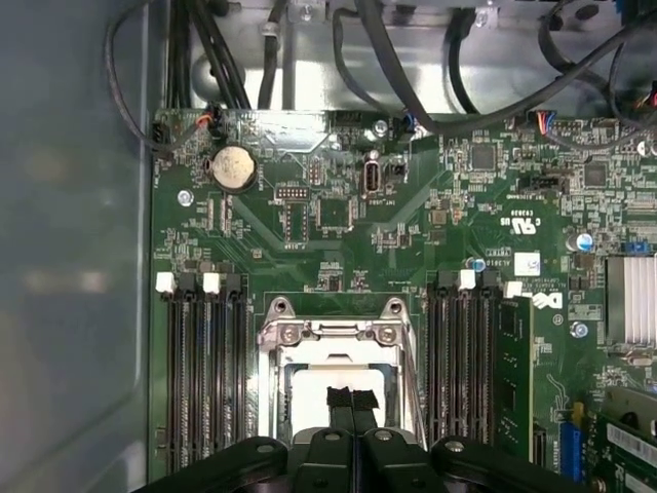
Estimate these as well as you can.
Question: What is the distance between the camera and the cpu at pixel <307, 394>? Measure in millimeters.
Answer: 189 millimetres.

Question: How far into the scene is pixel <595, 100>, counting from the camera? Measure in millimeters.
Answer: 219 millimetres.

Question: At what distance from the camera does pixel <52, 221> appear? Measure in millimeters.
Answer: 127 millimetres.

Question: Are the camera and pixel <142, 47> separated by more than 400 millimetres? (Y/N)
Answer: N.

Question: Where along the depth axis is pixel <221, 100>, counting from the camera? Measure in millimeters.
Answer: 214 millimetres.

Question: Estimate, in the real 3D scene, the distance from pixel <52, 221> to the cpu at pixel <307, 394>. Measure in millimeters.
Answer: 125 millimetres.

